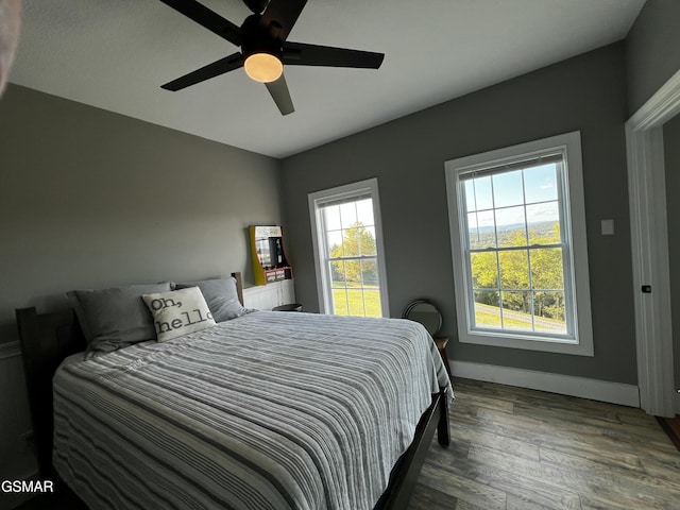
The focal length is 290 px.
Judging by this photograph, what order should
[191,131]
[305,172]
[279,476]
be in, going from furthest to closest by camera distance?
[305,172], [191,131], [279,476]

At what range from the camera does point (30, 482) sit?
182cm

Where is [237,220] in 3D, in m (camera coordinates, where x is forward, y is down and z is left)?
(3.31, -0.40, 1.17)

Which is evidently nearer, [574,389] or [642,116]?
[642,116]

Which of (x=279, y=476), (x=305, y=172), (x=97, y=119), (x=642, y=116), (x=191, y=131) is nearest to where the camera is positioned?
(x=279, y=476)

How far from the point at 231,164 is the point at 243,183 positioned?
0.25 m

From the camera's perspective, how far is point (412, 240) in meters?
2.98

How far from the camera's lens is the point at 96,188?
225cm

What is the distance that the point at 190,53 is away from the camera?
1796 millimetres

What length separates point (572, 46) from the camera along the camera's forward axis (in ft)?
6.73

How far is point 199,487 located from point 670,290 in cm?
288

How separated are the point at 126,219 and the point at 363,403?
243 centimetres

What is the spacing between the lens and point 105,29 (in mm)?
1554

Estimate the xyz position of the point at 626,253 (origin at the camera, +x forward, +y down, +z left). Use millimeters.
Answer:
(2111, -12, -2093)

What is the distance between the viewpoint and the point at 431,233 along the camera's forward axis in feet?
9.41

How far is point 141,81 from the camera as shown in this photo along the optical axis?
2.01m

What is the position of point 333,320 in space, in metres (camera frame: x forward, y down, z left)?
(2.22, 0.50, 0.05)

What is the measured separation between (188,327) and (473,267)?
2506 millimetres

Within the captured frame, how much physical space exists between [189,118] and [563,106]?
3.10 metres

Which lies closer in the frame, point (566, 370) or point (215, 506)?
point (215, 506)

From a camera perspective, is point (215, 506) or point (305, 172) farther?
point (305, 172)

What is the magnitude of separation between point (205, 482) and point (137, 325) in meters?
1.54

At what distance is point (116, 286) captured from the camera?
2297 mm
